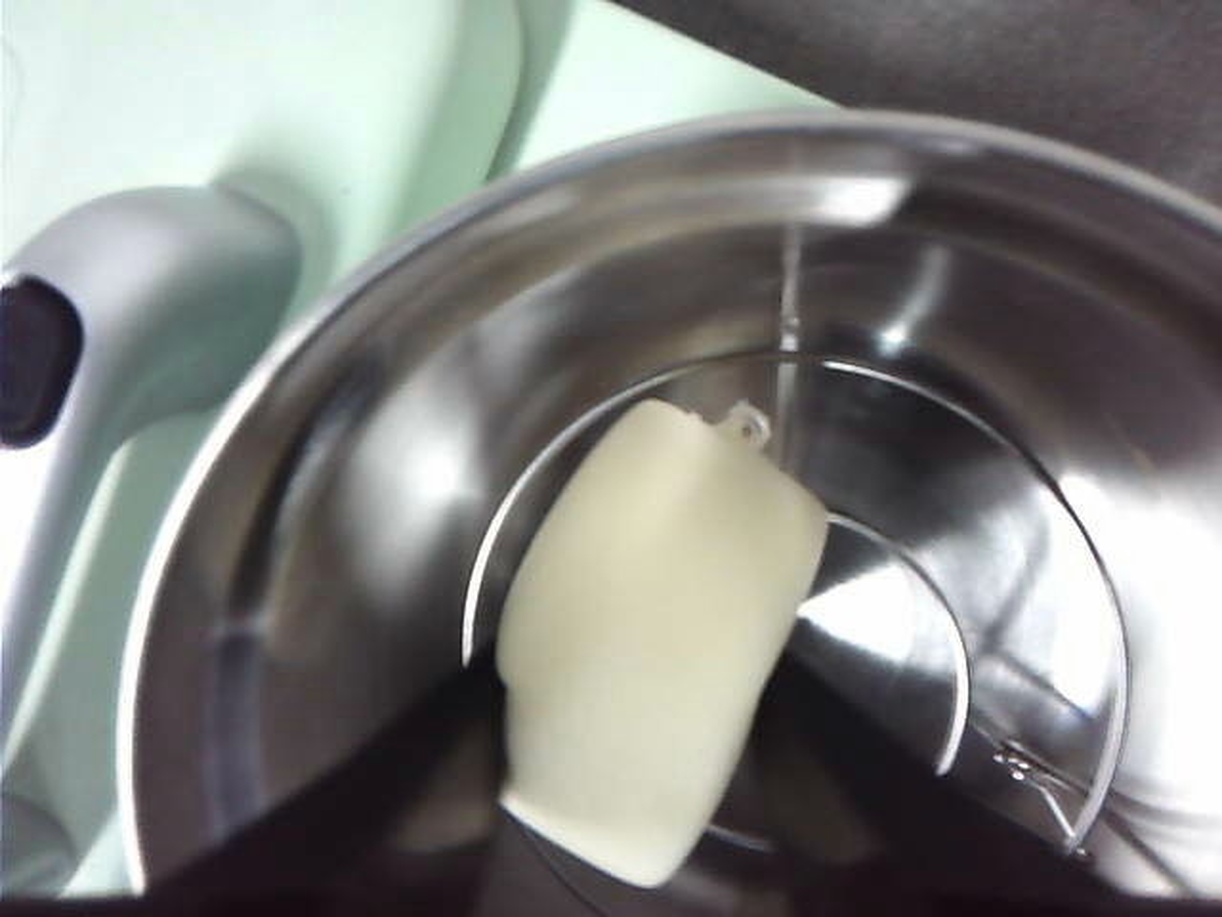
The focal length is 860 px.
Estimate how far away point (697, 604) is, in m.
0.10
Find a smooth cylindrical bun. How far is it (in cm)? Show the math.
Position in the image: (661, 612)
Opposite edges: (515, 571), (768, 676)
Span in the image = √((768 - 515)² + (676 - 571)²) = 274 px
Real span ≈ 3.3 cm
Depth = focal length · real span / span in the image = 860 · 3.3 / 274 = 10.4 cm
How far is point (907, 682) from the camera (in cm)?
15.1
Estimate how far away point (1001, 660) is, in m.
0.15
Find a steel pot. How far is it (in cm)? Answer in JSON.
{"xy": [289, 574], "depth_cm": 11.4}
